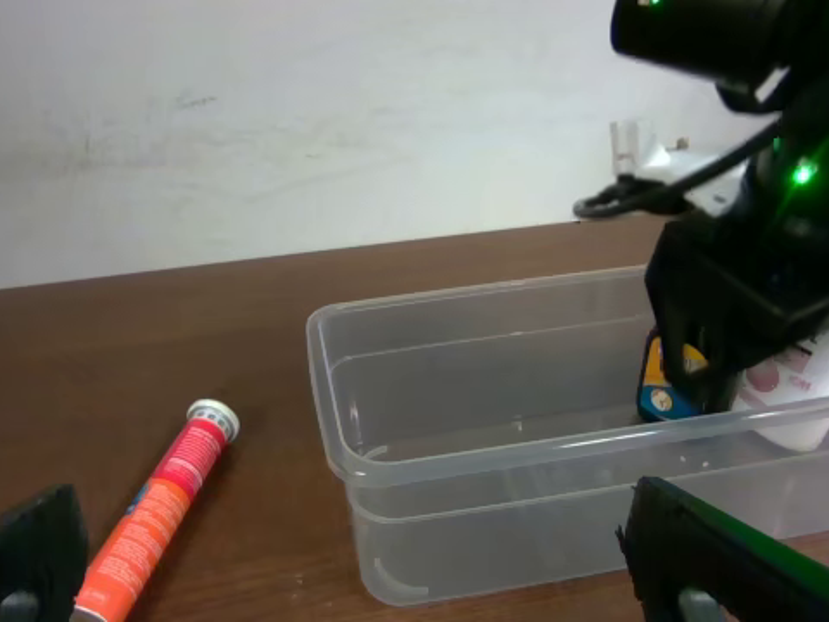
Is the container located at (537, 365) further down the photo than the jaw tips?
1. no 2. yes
1
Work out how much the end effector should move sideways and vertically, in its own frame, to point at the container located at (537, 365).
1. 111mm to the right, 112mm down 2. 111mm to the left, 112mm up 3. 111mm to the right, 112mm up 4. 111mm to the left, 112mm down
1
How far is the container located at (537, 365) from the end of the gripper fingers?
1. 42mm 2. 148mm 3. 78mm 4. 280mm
4
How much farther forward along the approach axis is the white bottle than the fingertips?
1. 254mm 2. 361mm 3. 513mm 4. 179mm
4
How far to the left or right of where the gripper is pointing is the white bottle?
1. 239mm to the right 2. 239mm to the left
1
